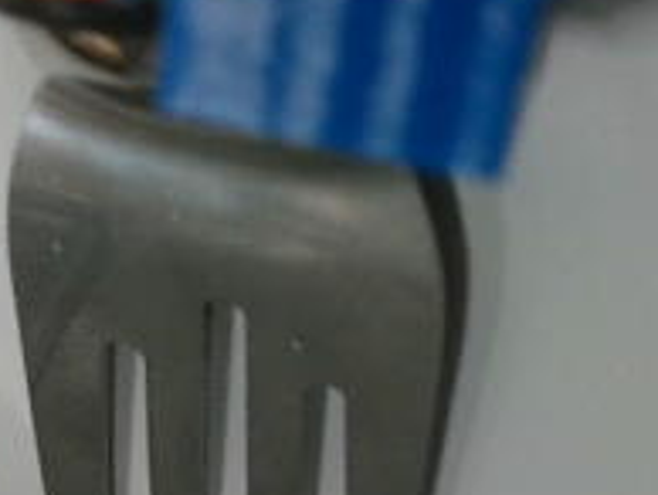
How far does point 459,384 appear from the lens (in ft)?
0.333

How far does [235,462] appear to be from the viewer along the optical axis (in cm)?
10.0

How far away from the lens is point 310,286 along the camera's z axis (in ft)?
0.274

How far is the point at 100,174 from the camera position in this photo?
0.083m

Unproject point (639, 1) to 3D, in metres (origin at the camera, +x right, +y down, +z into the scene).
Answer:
(0.024, -0.019, 0.079)

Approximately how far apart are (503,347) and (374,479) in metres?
0.017

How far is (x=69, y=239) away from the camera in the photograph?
0.087 m

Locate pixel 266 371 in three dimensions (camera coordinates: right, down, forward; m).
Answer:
(-0.005, 0.011, 0.090)

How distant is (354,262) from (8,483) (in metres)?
0.068

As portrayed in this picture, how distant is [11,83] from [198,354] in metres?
0.031

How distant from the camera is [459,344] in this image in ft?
0.324

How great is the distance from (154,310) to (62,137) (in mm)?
16

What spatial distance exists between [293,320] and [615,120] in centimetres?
3.1

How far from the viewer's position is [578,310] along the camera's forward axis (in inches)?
3.72

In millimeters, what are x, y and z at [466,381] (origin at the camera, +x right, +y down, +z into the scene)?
(13, 13, 101)

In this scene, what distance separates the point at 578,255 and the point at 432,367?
0.057ft

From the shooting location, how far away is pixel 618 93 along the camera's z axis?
0.083 m

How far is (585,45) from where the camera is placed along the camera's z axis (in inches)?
3.21
